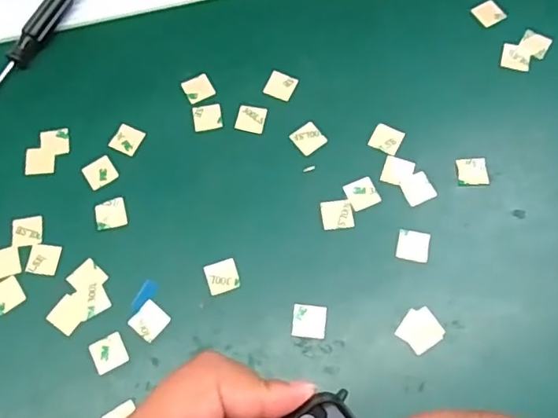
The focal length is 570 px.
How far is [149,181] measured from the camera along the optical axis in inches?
11.97

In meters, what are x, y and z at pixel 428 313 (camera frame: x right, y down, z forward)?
(0.072, 0.050, 0.274)

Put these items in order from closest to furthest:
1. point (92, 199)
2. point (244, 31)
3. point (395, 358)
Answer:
point (395, 358), point (92, 199), point (244, 31)

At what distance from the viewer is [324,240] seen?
0.953ft

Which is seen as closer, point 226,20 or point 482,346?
point 482,346

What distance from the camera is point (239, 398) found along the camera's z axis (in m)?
0.20

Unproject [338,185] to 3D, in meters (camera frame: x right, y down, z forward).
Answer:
(0.032, -0.012, 0.300)

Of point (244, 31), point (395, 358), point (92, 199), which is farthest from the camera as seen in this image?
point (244, 31)

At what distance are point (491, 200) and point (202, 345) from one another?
16.4 centimetres

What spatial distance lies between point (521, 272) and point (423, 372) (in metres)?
0.07

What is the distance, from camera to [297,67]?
329 millimetres

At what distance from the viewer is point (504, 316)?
0.901 ft

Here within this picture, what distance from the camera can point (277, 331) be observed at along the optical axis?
273 millimetres

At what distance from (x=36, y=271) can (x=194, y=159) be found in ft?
0.33

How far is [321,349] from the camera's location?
0.27 metres

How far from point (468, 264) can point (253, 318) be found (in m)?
0.11

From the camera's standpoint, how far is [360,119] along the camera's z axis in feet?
1.03

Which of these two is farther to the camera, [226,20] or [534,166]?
[226,20]

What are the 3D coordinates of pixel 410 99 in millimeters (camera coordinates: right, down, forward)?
(74, -62, 321)

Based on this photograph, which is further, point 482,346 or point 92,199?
point 92,199

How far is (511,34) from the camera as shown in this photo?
33.3cm

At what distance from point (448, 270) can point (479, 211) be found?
36 millimetres

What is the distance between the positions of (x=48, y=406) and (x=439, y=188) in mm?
220
